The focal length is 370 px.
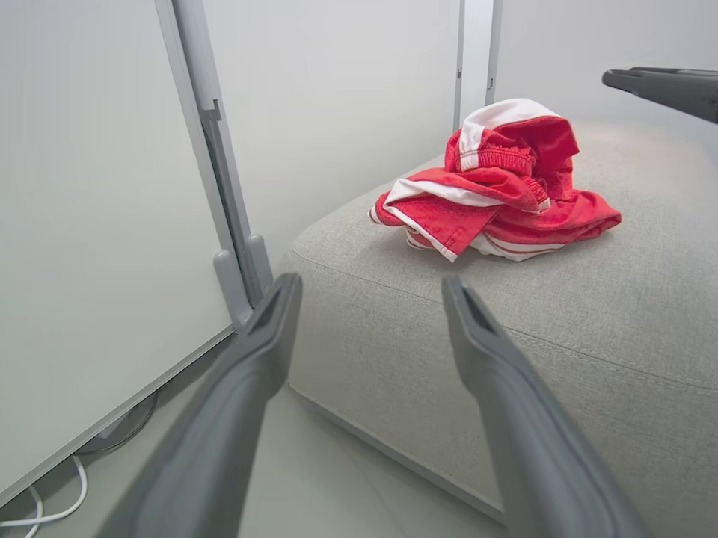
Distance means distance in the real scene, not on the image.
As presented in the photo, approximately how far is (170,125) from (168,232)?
0.562ft

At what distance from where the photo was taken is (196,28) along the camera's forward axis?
57.3 centimetres

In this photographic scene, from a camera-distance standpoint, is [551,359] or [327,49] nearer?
[551,359]

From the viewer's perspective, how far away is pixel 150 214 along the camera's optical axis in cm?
59.4

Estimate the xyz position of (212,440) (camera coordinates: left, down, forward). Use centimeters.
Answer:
(2.5, 2.9, 6.4)

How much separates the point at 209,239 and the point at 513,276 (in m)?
0.552

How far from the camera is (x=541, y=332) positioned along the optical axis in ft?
1.017

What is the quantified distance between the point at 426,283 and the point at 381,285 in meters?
0.051

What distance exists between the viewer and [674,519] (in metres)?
0.264

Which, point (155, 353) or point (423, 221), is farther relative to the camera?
point (155, 353)

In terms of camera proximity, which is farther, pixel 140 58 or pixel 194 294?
pixel 194 294

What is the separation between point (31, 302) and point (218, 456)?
594 millimetres

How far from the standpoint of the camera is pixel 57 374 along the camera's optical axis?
0.540m

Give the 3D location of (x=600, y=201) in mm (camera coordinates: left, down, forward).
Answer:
(-259, -72, 369)

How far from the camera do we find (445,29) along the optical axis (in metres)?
1.206

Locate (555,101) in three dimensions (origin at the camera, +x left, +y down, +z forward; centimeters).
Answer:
(-64.2, -54.7, 112.7)

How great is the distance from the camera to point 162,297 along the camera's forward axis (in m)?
0.649

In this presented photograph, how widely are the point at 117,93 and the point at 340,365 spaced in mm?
484

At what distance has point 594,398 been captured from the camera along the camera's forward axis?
27.9 cm

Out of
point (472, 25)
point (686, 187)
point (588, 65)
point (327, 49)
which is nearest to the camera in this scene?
point (686, 187)

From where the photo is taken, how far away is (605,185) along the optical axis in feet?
1.632

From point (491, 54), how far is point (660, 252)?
1117mm

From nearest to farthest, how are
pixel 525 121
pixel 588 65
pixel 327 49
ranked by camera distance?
pixel 525 121
pixel 327 49
pixel 588 65
